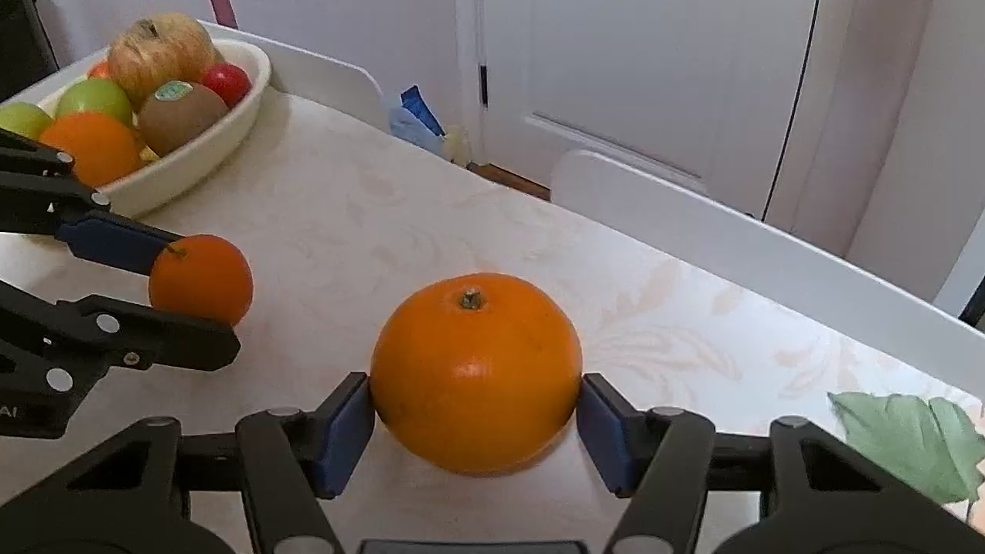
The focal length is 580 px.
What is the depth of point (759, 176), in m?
1.067
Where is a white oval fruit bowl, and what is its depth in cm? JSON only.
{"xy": [160, 182], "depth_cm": 24.8}
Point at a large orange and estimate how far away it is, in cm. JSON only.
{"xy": [478, 364], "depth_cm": 11.7}
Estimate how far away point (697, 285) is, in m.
0.206
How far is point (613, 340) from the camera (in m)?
0.196
